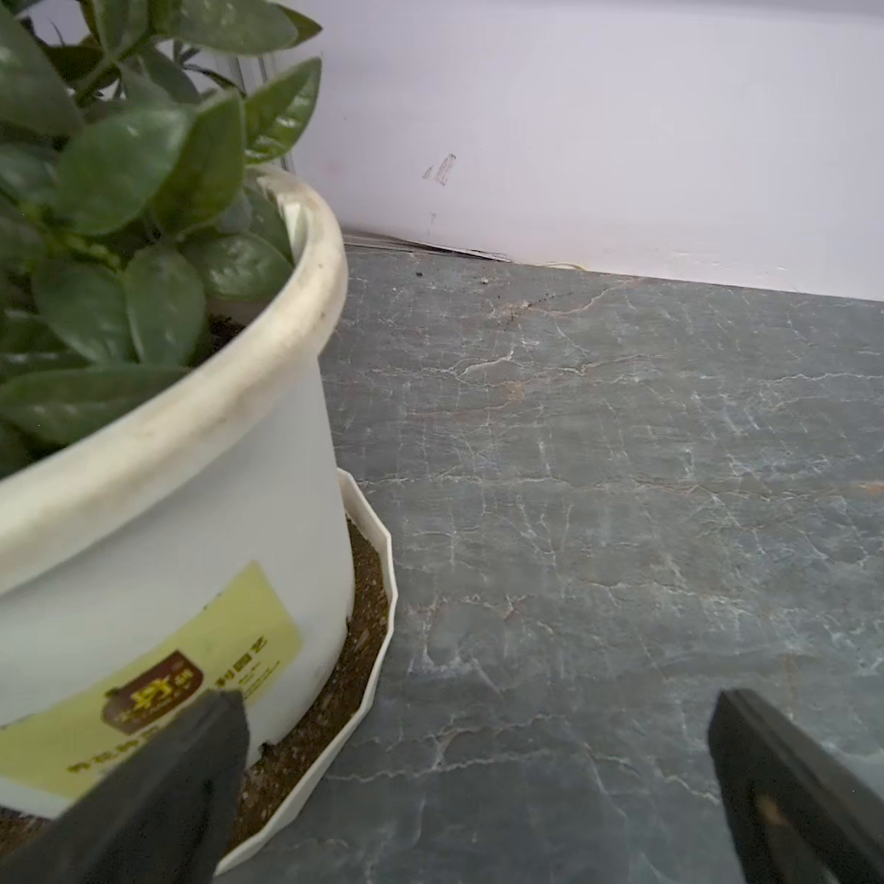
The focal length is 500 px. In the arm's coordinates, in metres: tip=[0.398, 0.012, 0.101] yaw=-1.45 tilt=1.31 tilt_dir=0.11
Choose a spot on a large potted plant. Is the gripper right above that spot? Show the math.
Large potted plant: at (121, 580)
Where the gripper would land: (461, 836)
Offset right in the picture: about -0.062 m
Offset up in the picture: about 0.013 m
Picture right, in the arm's axes = (cos(yaw), sin(yaw)) = (cos(-1.45), sin(-1.45)) = (0.121, -0.993)
Picture up, in the arm's axes = (-sin(yaw), cos(yaw)) = (0.993, 0.121)
Move = offset right * picture right + offset up * picture up = -0.062 * (0.121, -0.993) + 0.013 * (0.993, 0.121) = (0.005, 0.063) m
Goal = tip + move = (0.398, 0.012) + (0.005, 0.063) = (0.403, 0.075) m
Length of the move = sqrt(0.005^2 + 0.063^2) = 0.063 m
Lined up (within 0.02 m)? 0.063 >= 0.02, so no
